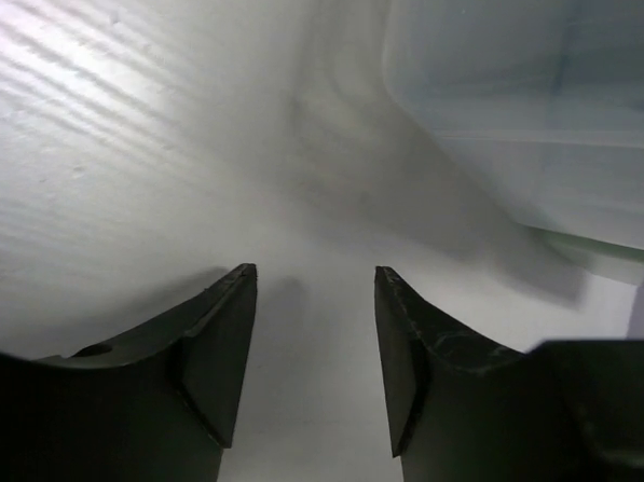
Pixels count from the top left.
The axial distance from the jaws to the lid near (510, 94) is 0.029 meters.
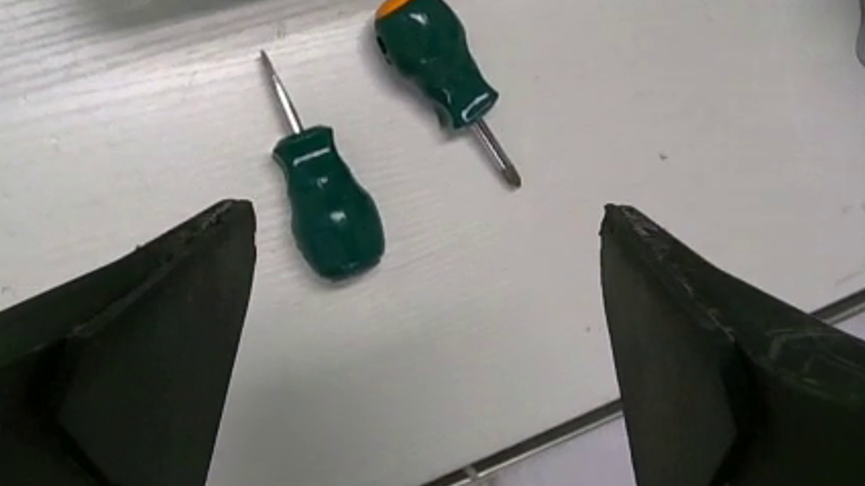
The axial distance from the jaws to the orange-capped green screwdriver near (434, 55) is 0.145 meters.
